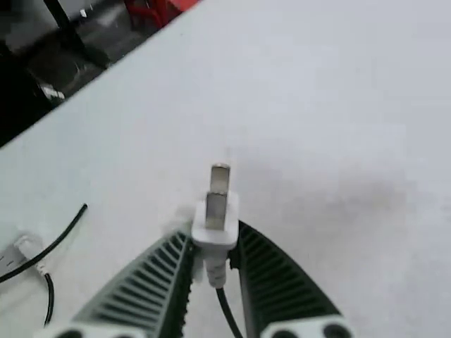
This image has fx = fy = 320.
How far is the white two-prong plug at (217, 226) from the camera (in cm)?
12.4
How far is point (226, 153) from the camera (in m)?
0.286
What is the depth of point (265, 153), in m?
0.281
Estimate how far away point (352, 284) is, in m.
0.221
